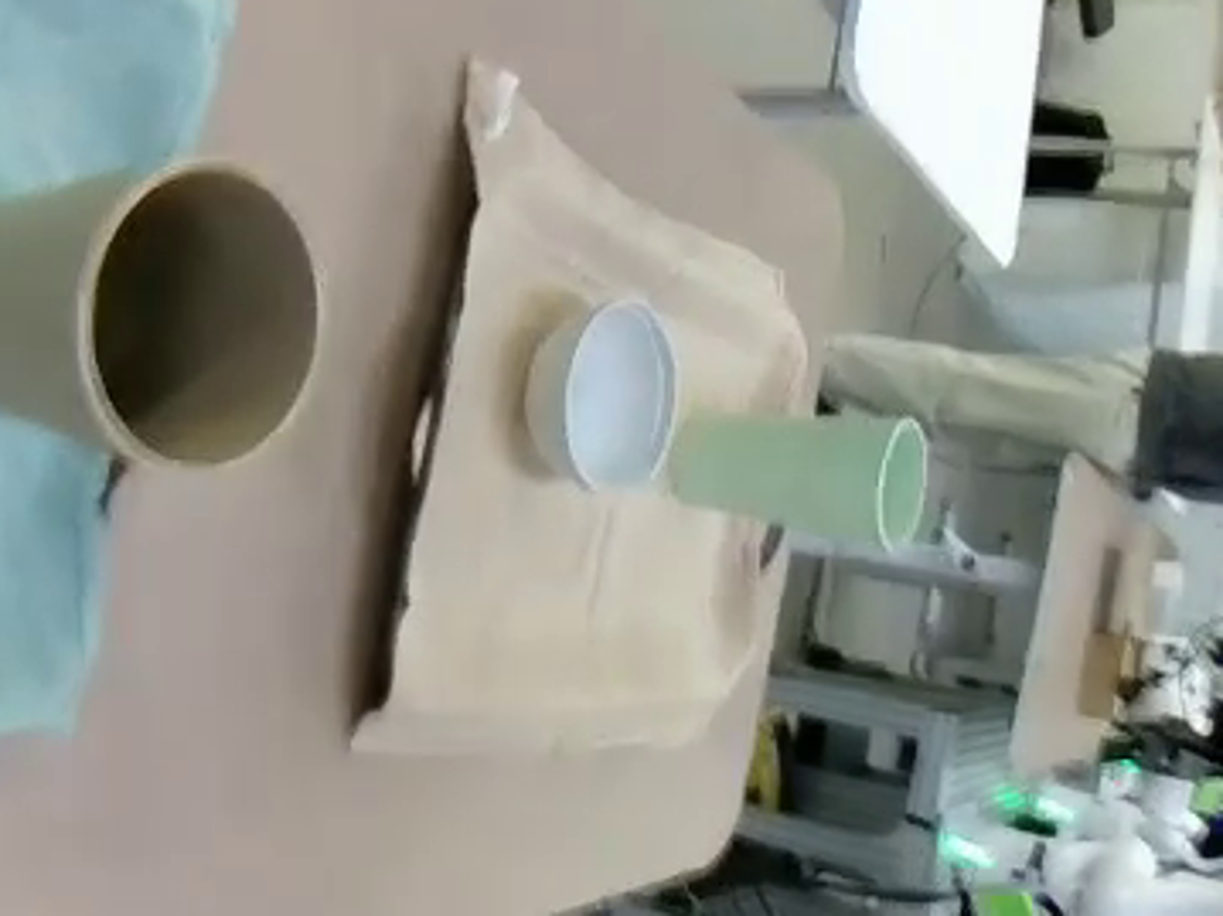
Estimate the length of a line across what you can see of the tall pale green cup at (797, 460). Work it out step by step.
True span ~ 7.1 cm
Edge pixels: (796, 531), (798, 422)
Span in pixels = sqrt((798 - 796)**2 + (531 - 422)**2) = 109 px
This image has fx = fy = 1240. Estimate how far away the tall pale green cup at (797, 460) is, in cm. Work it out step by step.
Depth = focal length * true span / span in pixels = 1240 * 7.1 / 109 = 80.8 cm
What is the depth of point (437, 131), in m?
0.605
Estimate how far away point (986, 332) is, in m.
4.171
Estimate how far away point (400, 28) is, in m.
0.569
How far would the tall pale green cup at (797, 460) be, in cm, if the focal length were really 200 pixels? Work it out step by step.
Depth = focal length * true span / span in pixels = 200 * 7.1 / 109 = 13.0 cm
